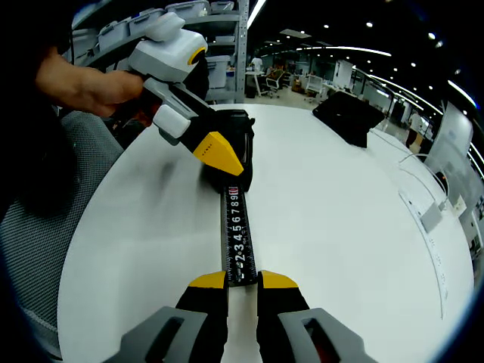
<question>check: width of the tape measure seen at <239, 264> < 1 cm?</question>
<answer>no</answer>
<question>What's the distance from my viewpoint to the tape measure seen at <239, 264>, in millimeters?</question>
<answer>114 mm</answer>
